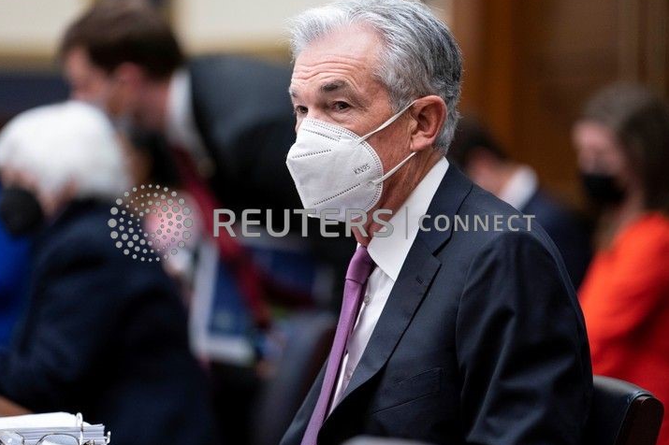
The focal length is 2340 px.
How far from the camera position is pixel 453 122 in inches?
140

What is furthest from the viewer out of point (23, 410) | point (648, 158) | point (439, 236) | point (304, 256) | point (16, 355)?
point (304, 256)

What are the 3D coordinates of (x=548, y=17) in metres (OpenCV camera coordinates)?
(0.88, -0.84, 9.59)

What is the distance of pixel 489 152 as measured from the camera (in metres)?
8.71

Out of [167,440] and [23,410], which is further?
[167,440]

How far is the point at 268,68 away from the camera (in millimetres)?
7952

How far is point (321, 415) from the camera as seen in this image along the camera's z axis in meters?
3.42

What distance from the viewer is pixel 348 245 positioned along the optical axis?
6457 mm

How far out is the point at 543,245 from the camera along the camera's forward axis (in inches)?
123

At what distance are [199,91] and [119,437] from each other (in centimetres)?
230

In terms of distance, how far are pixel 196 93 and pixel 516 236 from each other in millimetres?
4542

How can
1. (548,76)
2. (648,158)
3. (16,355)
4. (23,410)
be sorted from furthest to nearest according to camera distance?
(548,76), (648,158), (16,355), (23,410)

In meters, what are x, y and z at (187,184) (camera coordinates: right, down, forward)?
(-0.49, -0.13, 7.80)

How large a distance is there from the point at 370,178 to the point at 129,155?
10.9 ft

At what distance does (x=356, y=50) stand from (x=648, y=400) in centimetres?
66

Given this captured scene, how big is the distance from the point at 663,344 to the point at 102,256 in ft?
5.09

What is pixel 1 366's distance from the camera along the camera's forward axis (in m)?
5.60

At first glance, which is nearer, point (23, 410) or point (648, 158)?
point (23, 410)

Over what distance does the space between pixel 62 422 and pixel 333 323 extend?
2.24 metres

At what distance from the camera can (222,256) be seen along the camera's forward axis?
767 cm

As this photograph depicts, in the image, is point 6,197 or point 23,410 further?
point 6,197

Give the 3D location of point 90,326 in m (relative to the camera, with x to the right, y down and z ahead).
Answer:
(-0.57, 0.24, 5.47)

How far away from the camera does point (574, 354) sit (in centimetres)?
305
